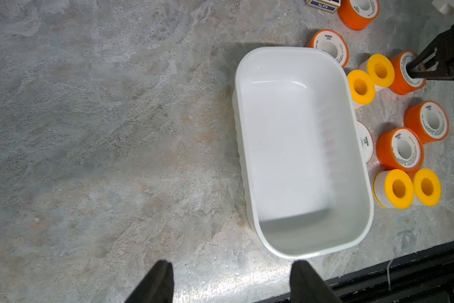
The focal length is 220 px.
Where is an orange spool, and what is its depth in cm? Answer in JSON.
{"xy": [399, 146], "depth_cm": 37.1}
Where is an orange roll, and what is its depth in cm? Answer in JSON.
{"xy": [358, 10], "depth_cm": 38.5}
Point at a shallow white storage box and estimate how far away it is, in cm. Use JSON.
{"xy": [305, 174], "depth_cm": 32.5}
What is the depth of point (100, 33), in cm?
29.7
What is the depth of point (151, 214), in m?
0.272
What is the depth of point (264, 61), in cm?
29.0
